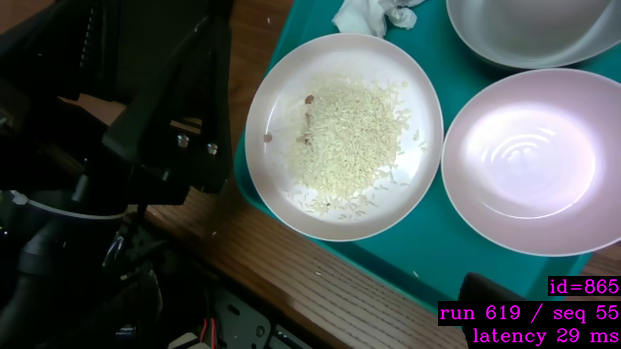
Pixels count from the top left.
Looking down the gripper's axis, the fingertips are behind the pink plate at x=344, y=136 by 19.9 centimetres.
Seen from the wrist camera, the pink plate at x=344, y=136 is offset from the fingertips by 3.2 centimetres right.
